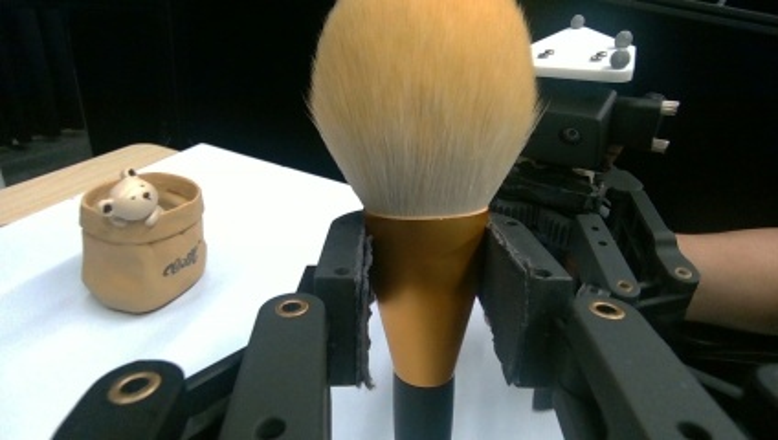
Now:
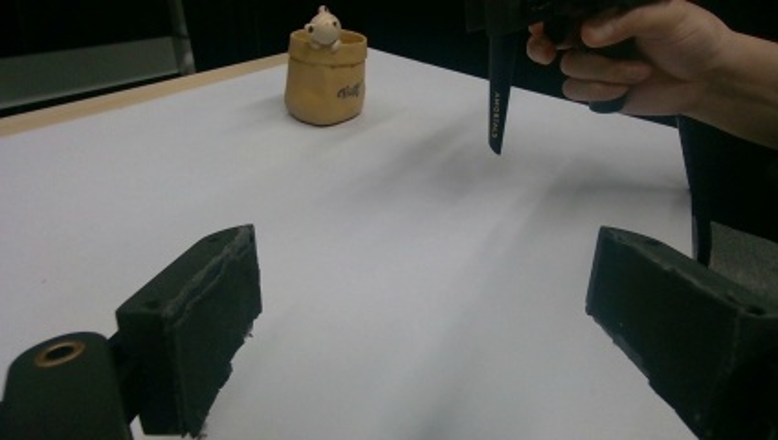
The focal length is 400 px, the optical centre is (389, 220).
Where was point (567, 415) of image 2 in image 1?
out of view
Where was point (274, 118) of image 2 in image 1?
[71, 304]
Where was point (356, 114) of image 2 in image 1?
[197, 278]
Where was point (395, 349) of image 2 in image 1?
out of view
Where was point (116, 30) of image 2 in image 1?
out of view
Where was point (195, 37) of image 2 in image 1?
out of view
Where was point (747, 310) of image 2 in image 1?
on the gripper
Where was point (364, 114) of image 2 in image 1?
[209, 271]
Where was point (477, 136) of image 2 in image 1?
hidden
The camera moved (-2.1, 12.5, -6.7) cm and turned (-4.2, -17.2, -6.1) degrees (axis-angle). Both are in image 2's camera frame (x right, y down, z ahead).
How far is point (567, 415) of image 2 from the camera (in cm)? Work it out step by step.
Match in image 1: out of view, so can't triangulate
Estimated depth ≈ 18.3 cm
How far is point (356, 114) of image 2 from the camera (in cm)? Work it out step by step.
Match in image 1: (197, 278)
Lens distortion: small
Corrected for the turn = (197, 278) rotated by (4.2, 17.2, 6.1) degrees = (327, 232)
Parallax in y = 232 − 114 = 118 px
Pixels from centre = 232 − 220 = 12 px
Depth = (focal length × move down − pixels from centre × move ahead) ÷ parallax = (400 × 12.5 − 12 × (-6.7)) ÷ 118 = (5000 − (-80.4)) ÷ 118 = 5080.4 ÷ 118 = 43.1 cm
